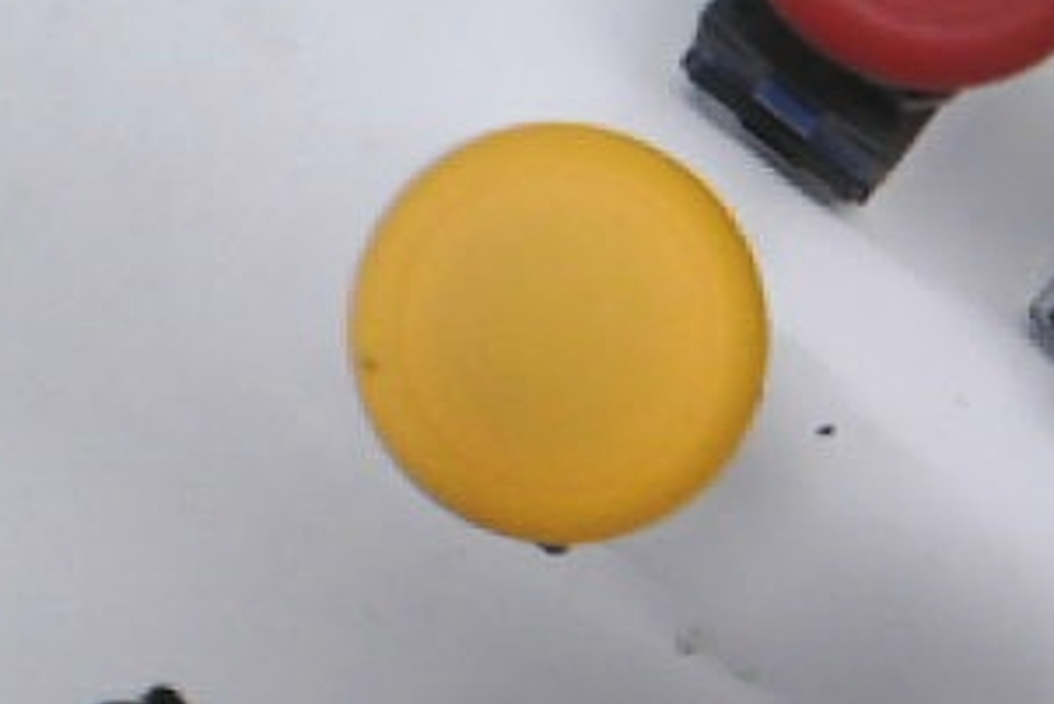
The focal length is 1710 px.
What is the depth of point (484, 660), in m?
0.229
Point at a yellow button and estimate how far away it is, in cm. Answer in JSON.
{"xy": [555, 320], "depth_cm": 15.5}
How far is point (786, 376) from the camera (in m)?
0.233
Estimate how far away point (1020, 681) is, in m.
0.234
